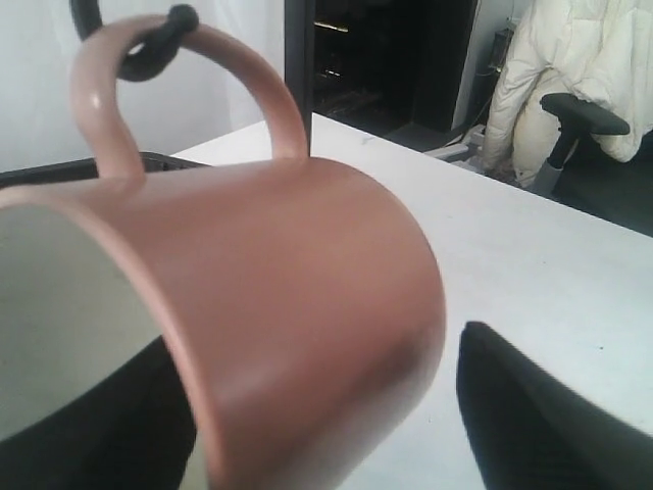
Is the spot at <494, 419> nearer to the point the photo was taken from than the spot at <40, 63>? Reply YES or NO. YES
Is the spot at <573, 294> nearer to the point the photo was taken from than the spot at <515, 389>? Reply YES or NO. NO
Is the spot at <478, 40> nearer to the point the photo was taken from than the spot at <498, 348>? Reply YES or NO. NO
Depth to the spot at <572, 374>, please. Measure in cm. Leave out the unit. 39.5
How far is it from the spot at <573, 294> over to the spot at <572, 374>, in cm? Leave out the unit. 10.5
